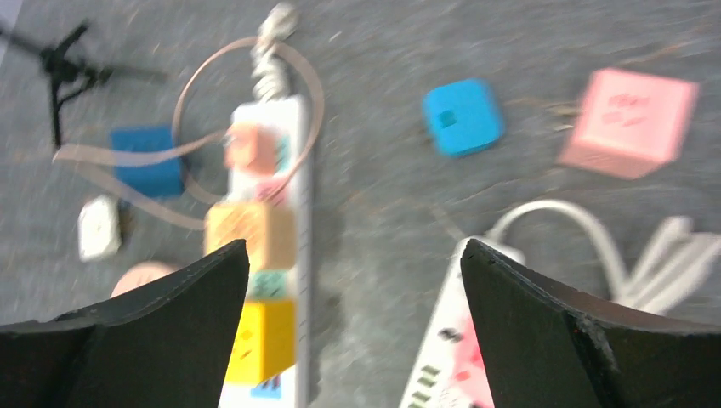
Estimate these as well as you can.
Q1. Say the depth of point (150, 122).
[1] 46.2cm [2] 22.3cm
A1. 1

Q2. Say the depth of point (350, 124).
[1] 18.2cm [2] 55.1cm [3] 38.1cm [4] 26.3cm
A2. 3

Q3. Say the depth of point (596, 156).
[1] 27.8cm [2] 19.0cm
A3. 1

